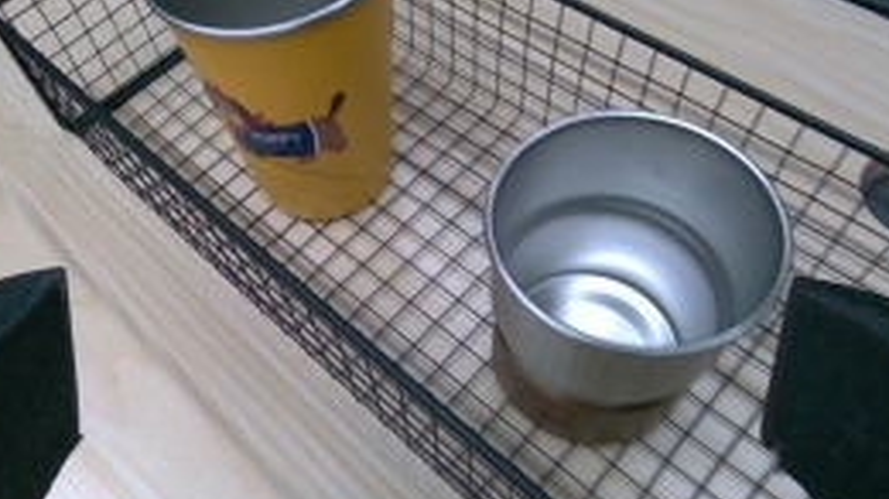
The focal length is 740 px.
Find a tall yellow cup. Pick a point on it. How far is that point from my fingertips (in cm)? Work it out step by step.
Where the fingertips would meet: pixel (403, 299), depth ≈ 11.2 cm
Tall yellow cup: pixel (292, 39), depth ≈ 21.7 cm
Ahead = object depth - fingertip depth = 21.7 - 11.2 = 10.5 cm
Right of the fingertips ≈ -2.4 cm
Down from the fingertips ≈ -6.9 cm
Distance = sqrt(ahead^2 + right^2 + down^2) = sqrt(10.5^2 + (-2.4)^2 + (-6.9)^2) = 12.8 cm
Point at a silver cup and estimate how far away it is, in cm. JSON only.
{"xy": [634, 258], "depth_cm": 26.0}
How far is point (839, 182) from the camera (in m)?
0.295
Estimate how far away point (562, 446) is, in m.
0.251
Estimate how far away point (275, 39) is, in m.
0.216
